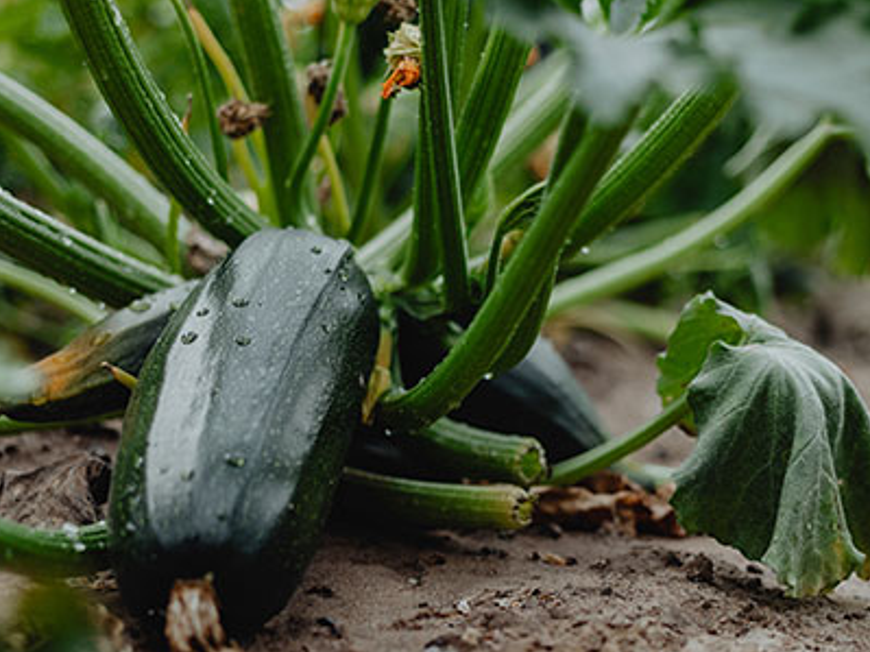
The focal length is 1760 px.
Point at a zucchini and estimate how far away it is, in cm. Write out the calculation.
Position in the image: (245, 426)
Opposite edges: (153, 613), (315, 234)
Size in pixels = sqrt((315 - 153)^2 + (613 - 234)^2) = 412 px
True size ≈ 13.5 cm
Depth = focal length * true size / size in pixels = 1760 * 13.5 / 412 = 57.7 cm
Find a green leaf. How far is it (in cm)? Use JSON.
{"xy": [788, 459], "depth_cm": 62.3}
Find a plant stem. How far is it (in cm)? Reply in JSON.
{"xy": [16, 116], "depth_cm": 74.5}
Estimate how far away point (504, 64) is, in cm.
65.0
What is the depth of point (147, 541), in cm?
54.3
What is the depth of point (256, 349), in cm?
59.9
